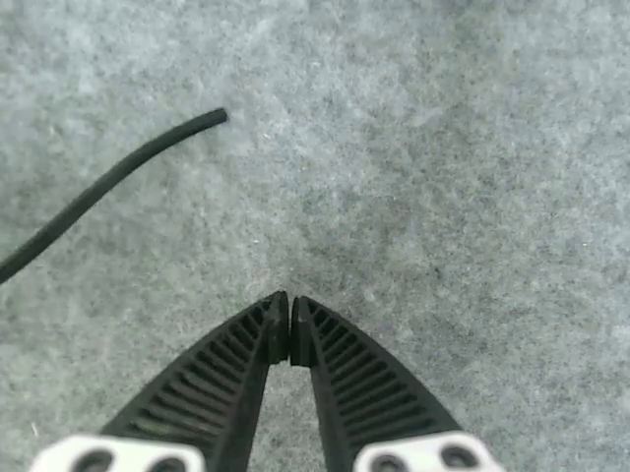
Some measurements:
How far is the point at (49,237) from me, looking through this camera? ~5.1 inches
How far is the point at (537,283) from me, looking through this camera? ~6.0 inches
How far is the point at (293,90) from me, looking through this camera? ~5.4 inches
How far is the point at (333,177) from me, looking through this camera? ~5.5 inches
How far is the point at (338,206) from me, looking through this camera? ~5.5 inches
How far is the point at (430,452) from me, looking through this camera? ~2.8 inches
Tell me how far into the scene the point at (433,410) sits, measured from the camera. ~3.2 inches
